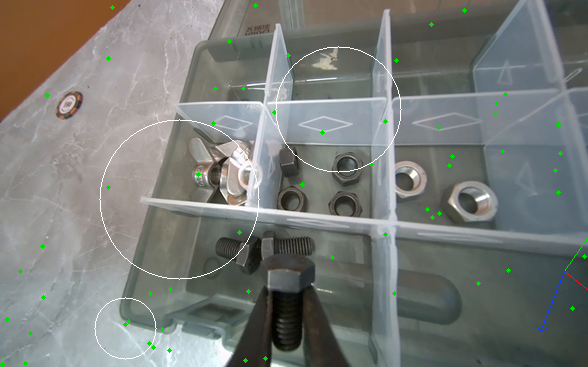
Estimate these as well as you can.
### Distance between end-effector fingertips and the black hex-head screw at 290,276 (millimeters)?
20 mm

